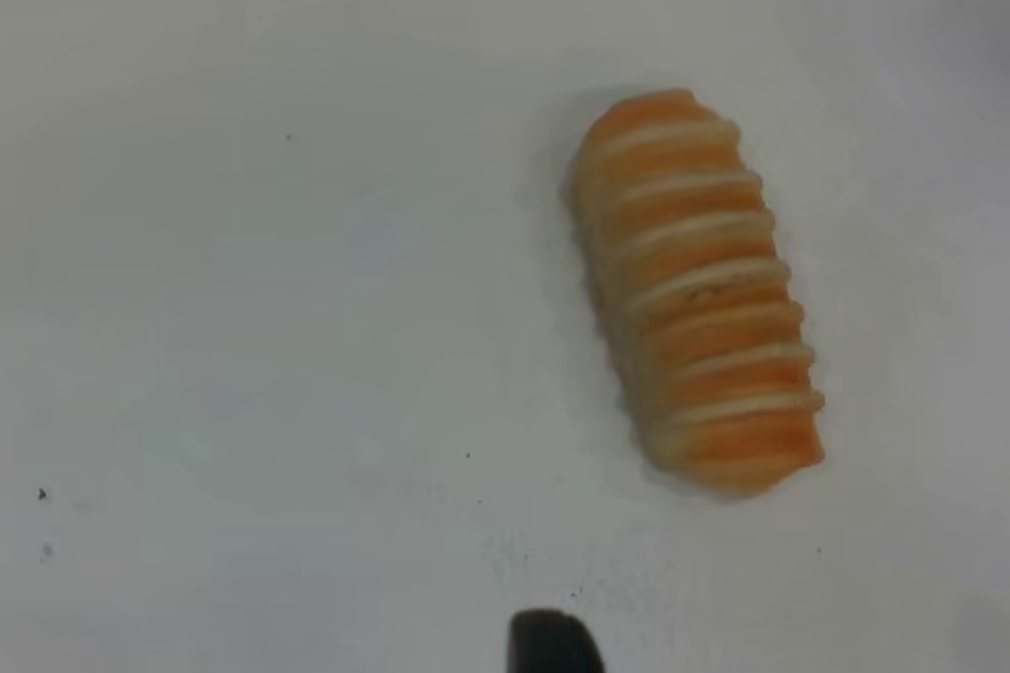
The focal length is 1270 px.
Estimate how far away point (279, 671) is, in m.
0.440
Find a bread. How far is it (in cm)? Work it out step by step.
Location: (699, 293)
Edges: (634, 99), (754, 492)
Apparent size = √((754 − 634)² + (492 − 99)²) = 411 px
Physical size ≈ 14.6 cm
Distance = focal length × physical size ÷ apparent size = 1270 × 14.6 ÷ 411 = 45.1 cm
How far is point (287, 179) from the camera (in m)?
0.484
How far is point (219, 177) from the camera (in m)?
0.484
